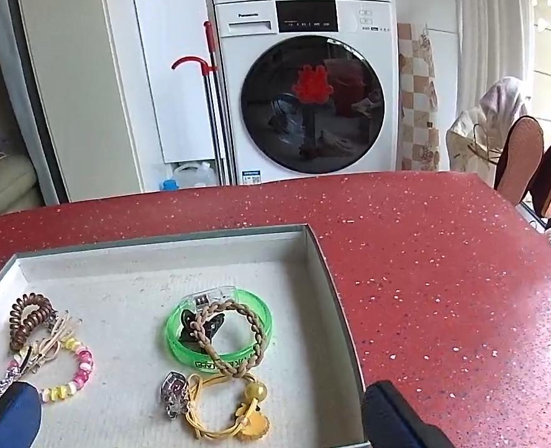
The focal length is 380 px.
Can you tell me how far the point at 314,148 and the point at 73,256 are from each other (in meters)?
1.116

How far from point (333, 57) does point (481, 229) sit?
0.975m

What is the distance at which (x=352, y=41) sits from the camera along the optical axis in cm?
117.1

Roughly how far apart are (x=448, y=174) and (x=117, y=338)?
0.492 meters

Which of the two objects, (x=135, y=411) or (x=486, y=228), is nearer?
(x=135, y=411)

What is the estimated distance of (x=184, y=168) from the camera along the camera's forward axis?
143.1 cm

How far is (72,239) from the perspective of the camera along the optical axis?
407 mm

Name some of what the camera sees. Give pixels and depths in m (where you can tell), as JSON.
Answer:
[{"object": "silver charm", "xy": [174, 393], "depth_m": 0.213}, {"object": "yellow cord bracelet", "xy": [228, 418]}, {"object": "green bangle", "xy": [241, 343]}]

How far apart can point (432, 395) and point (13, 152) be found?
1359 millimetres

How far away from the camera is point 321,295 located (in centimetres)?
28.5

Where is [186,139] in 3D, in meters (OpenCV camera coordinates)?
(-0.318, -0.318, 1.369)

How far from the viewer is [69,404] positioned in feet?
0.668

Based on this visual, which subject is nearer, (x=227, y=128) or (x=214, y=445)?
(x=214, y=445)

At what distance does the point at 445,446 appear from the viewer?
0.238 ft

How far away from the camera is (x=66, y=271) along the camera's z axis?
32.9 cm

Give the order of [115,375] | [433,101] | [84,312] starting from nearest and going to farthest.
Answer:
1. [115,375]
2. [84,312]
3. [433,101]

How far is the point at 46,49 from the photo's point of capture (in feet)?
2.837

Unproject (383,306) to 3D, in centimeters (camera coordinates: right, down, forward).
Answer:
(8.9, 6.3, 29.6)
